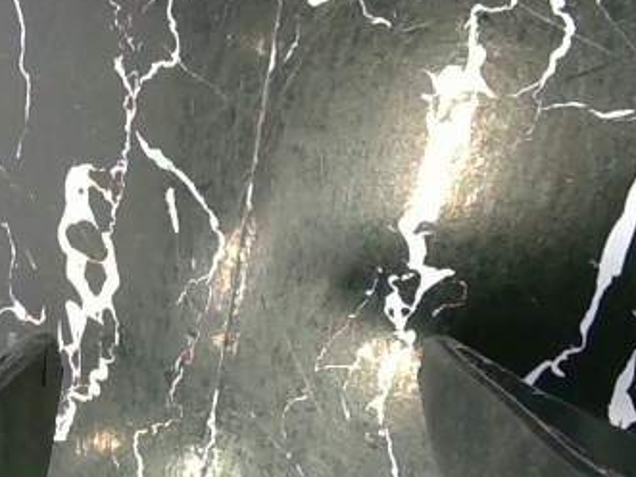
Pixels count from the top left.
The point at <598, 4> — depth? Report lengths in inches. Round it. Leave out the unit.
5
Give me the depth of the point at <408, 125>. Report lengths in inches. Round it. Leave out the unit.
6
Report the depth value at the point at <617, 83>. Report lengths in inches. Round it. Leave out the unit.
5
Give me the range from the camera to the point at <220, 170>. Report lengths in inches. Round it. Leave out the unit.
7
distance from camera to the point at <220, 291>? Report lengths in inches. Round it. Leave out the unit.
7
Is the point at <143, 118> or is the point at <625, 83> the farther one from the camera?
point at <143, 118>
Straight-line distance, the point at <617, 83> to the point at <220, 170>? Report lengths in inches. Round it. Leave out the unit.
3
